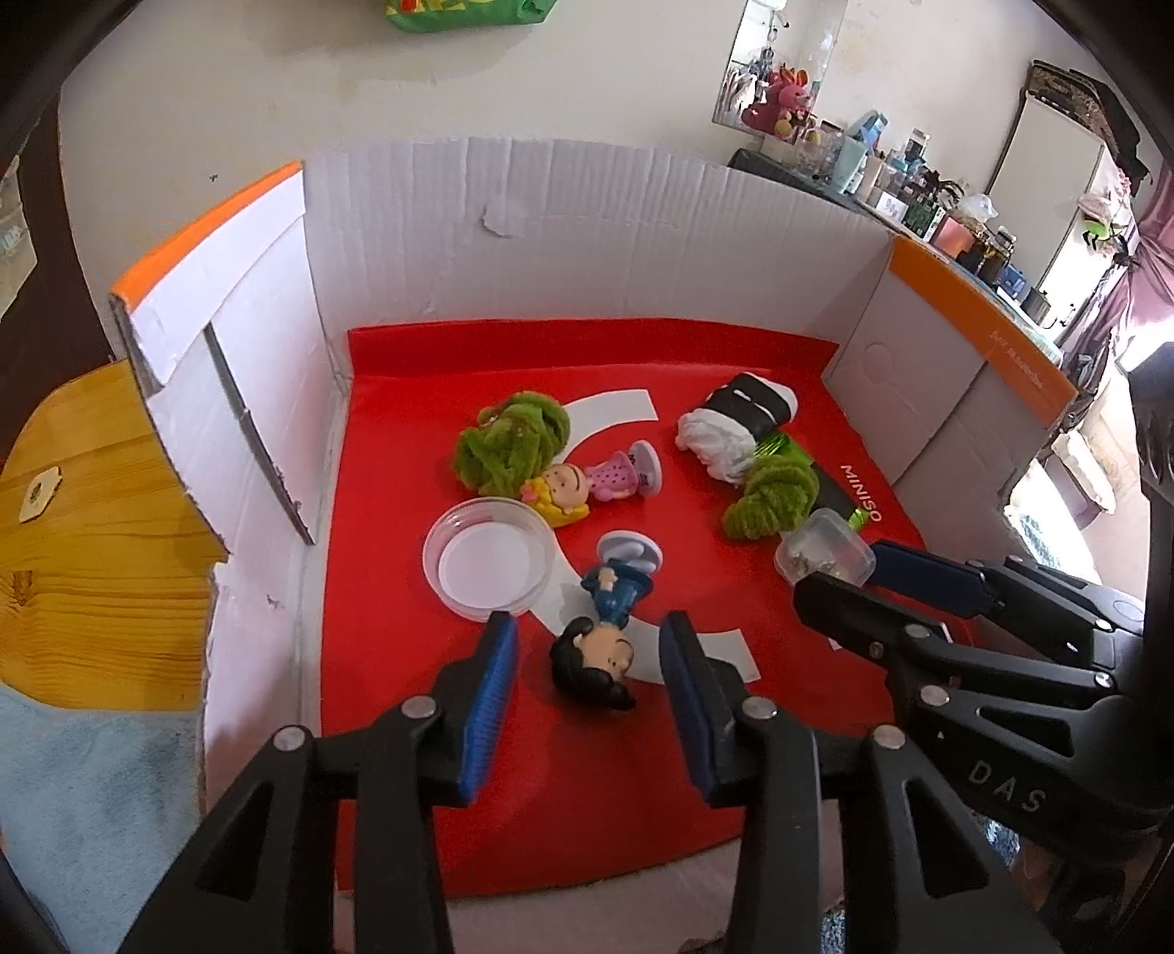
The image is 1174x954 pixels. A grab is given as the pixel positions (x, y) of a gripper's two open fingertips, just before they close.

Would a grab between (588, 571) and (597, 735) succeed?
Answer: No

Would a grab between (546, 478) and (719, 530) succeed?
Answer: No

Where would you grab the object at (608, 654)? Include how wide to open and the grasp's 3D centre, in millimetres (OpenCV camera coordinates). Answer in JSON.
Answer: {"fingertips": [[527, 608], [668, 643]], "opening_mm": 43, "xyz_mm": [3, 34, 129]}

